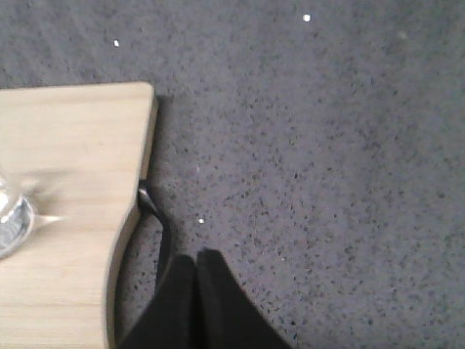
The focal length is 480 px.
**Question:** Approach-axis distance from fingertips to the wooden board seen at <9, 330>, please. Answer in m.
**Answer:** Around 0.09 m forward.

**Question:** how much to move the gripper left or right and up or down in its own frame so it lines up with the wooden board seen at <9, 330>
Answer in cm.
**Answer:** Shift 9 cm to the left and 9 cm down.

